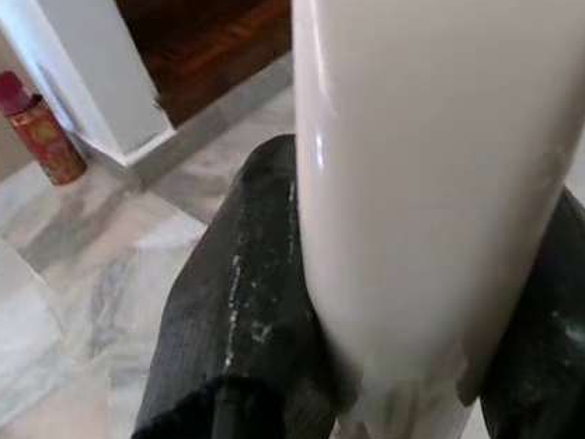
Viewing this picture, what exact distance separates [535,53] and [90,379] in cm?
110.1

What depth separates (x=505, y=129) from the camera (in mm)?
68

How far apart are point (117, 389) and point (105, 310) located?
187mm

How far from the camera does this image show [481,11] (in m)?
0.065

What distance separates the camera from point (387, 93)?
2.84 inches

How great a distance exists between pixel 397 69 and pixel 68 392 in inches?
43.51

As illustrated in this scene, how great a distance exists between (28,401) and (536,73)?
1.156 meters

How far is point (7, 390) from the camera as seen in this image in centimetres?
108.8

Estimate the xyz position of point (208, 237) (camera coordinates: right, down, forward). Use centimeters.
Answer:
(-1.3, 0.3, 8.7)

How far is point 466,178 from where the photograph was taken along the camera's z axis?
0.074 metres

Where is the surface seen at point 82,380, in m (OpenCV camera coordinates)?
(-0.370, 0.283, 1.056)

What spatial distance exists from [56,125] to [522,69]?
4.989ft

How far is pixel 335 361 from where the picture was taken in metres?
0.067

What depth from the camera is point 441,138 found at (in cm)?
7.2

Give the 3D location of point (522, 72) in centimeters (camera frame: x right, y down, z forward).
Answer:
(2.8, -1.8, 6.6)

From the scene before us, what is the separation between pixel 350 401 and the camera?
0.229 ft

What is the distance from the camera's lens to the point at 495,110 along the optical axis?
0.068 metres
